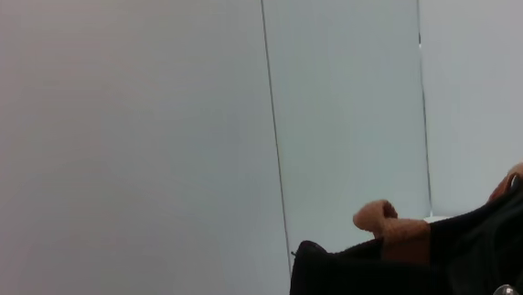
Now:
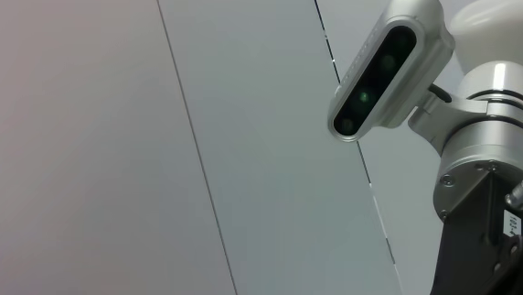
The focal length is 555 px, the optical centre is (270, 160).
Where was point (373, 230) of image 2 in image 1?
[413, 77]
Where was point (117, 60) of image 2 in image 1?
out of view
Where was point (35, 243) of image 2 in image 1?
[81, 4]
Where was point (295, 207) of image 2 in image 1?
[343, 34]
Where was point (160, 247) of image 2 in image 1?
[205, 42]
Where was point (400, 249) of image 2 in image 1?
[435, 101]
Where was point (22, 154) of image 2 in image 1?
out of view
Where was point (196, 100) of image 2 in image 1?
out of view
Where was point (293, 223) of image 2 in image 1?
[337, 50]
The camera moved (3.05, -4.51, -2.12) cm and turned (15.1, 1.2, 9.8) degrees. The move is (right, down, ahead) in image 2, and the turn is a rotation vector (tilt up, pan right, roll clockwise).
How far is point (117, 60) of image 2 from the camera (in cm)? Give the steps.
Match in image 1: out of view, so can't triangulate
Depth by eye ≈ 58.8 cm
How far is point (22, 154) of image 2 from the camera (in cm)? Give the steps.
Match in image 1: out of view, so can't triangulate
Depth by eye ≈ 47.7 cm
